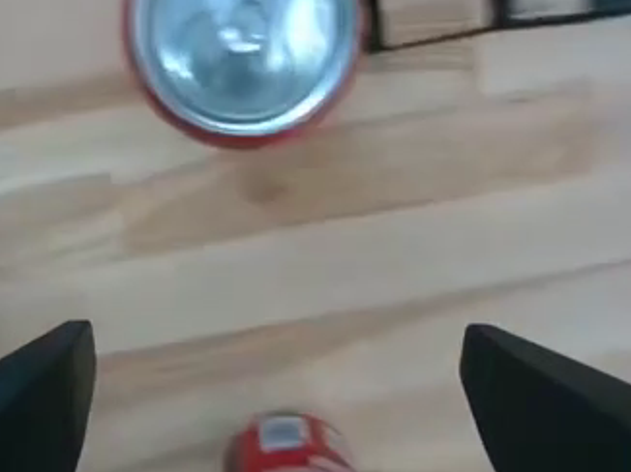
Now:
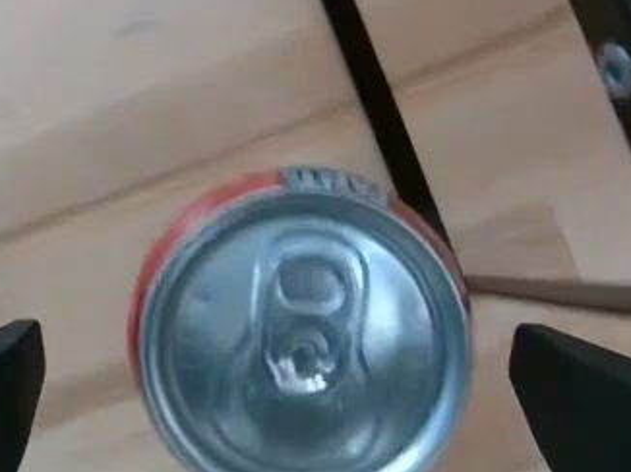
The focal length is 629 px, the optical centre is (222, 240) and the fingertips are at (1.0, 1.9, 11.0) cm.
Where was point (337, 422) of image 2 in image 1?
[263, 78]
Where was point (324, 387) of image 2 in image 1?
[257, 49]
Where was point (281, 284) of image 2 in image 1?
out of view
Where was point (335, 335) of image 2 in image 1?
[269, 16]
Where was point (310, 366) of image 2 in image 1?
[249, 36]
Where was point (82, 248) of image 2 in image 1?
out of view
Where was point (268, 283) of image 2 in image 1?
out of view
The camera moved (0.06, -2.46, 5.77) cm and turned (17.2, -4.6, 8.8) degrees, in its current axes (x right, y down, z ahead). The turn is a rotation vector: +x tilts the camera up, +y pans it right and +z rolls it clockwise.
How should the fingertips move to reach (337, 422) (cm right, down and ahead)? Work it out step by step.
Same point in image 1: (263, 78)
Lens distortion: small
With the camera's turn undone = (263, 78) rotated by (-17.2, 4.6, -8.8) degrees = (302, 261)
Parallax in y = 261 - 422 = -161 px
Pixels from centre = 261 - 240 = 21 px
Depth = (focal length × move down - pixels from centre × move ahead) / parallax = (629 × (-2.46) - 21 × 5.77) / (-161) = (-1547.34 - 121.17) / (-161) = -1668.51 / (-161) = 10.4 cm
Right of the camera = (x - centre x) × depth / focal length = (337 - 222) × 10.4 / 629 = 1.9 cm
Down from the camera = (y - centre y) × depth / focal length = (422 - 240) × 10.4 / 629 = 3.0 cm
Offset = (right, down, depth) - fingertips = (1.9, 3.0, 10.4) - (1.0, 1.9, 11.0) = (0.9, 1.1, -0.6) cm
Would closing now pinch that exact spot? yes
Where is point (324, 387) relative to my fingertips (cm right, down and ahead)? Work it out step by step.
Same point in image 1: (257, 49)
Lens distortion: small
With the camera's turn undone = (257, 49) rotated by (-17.2, 4.6, -8.8) degrees = (291, 235)
Parallax in y = 235 - 387 = -152 px
Pixels from centre = 235 - 240 = -5 px
Depth = (focal length × move down - pixels from centre × move ahead) / parallax = (629 × (-2.46) - (-5) × 5.77) / (-152) = (-1547.34 - (-28.85)) / (-152) = -1518.49 / (-152) = 10.0 cm
Right of the camera = (x - centre x) × depth / focal length = (324 - 222) × 10.0 / 629 = 1.6 cm
Down from the camera = (y - centre y) × depth / focal length = (387 - 240) × 10.0 / 629 = 2.3 cm
Offset = (right, down, depth) - fingertips = (1.6, 2.3, 10.0) - (1.0, 1.9, 11.0) = (0.6, 0.4, -1.0) cm
Would closing now pinch that exact spot? yes
